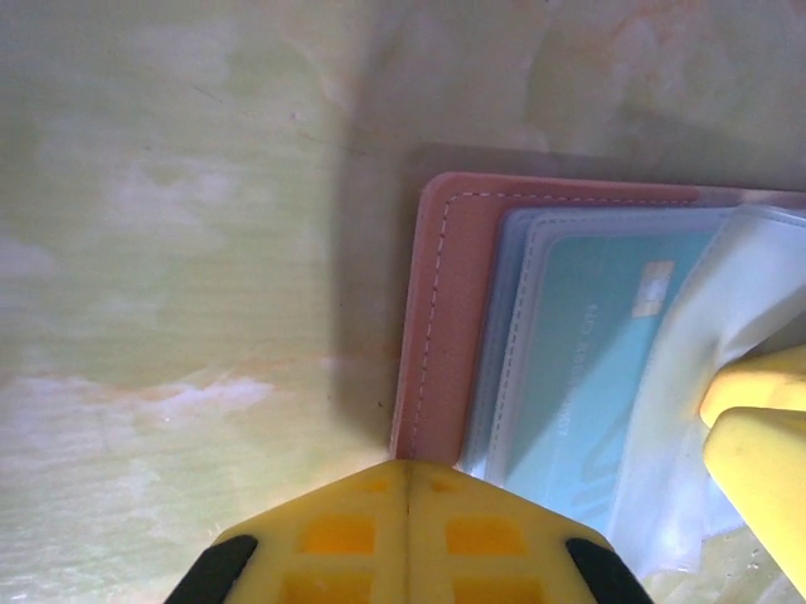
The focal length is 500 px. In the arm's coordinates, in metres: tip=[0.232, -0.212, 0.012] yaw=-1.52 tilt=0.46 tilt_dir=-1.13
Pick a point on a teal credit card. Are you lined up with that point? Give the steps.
Teal credit card: at (592, 365)
Where the gripper would land: (408, 456)
Offset right in the picture ~ 0.042 m
Offset up in the picture ~ 0.012 m
Picture right, in the arm's axes = (cos(yaw), sin(yaw)) = (cos(-1.52), sin(-1.52)) = (0.051, -0.999)
Picture up, in the arm's axes = (-sin(yaw), cos(yaw)) = (0.999, 0.051)
Move = offset right * picture right + offset up * picture up = 0.042 * (0.051, -0.999) + 0.012 * (0.999, 0.051) = (0.014, -0.041) m
New position = tip + move = (0.232, -0.212) + (0.014, -0.041) = (0.246, -0.253) m
Length of the move = sqrt(0.014**2 + (-0.041)**2) = 0.043 m
Lined up (within 0.02 m)? 0.043 >= 0.02, so no
